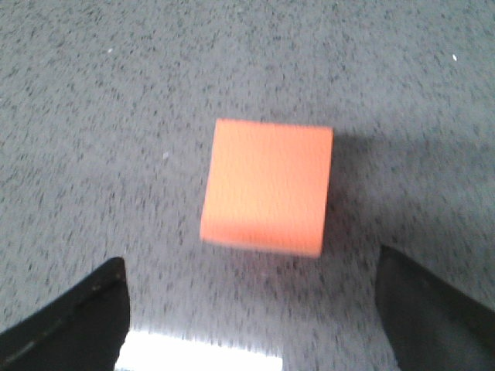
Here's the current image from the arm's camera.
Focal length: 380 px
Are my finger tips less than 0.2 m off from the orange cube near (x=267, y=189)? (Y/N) Y
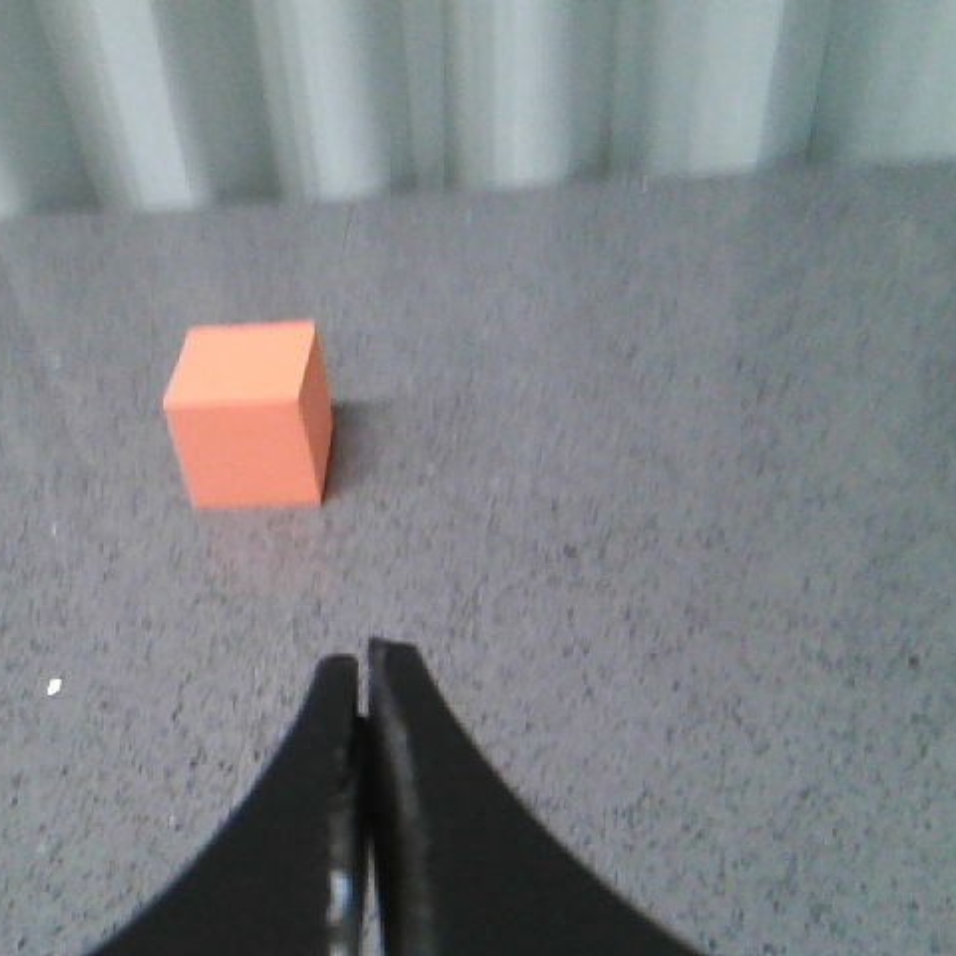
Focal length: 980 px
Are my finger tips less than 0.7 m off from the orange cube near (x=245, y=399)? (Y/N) Y
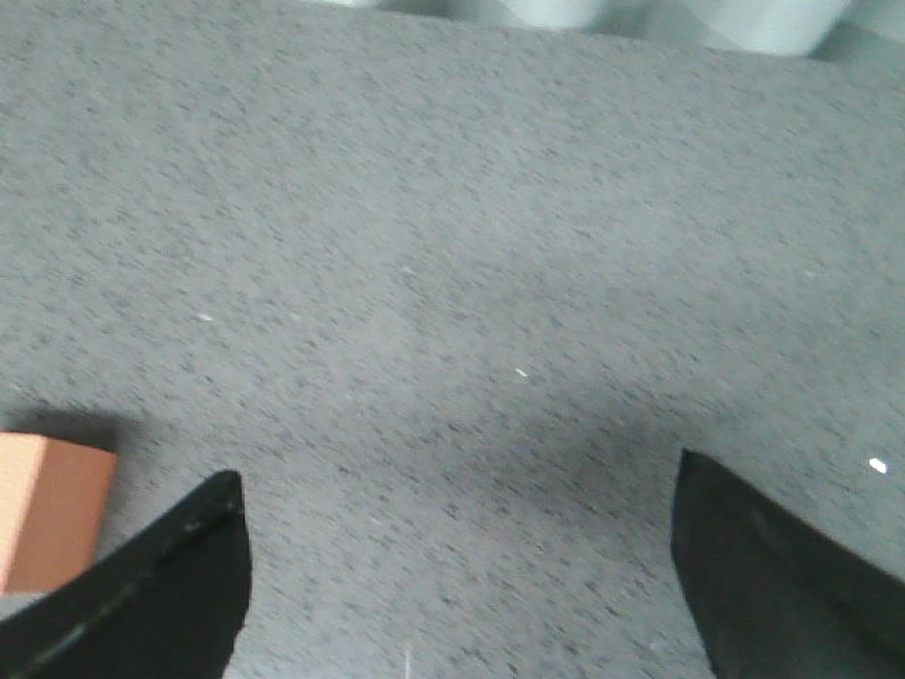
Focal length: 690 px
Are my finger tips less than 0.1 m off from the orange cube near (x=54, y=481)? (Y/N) N
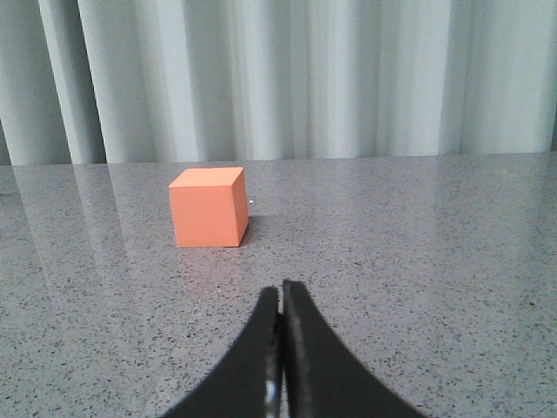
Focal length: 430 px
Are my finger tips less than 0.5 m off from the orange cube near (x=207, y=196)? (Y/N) Y
